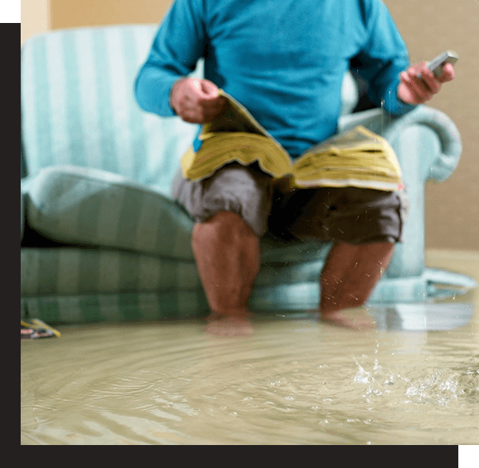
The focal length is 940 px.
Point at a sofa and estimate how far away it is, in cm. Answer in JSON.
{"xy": [134, 211], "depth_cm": 246.1}
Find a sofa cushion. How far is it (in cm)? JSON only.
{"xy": [105, 211], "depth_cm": 244.8}
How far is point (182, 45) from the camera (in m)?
2.393
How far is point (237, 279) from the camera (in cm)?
234.9
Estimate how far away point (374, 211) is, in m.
2.271
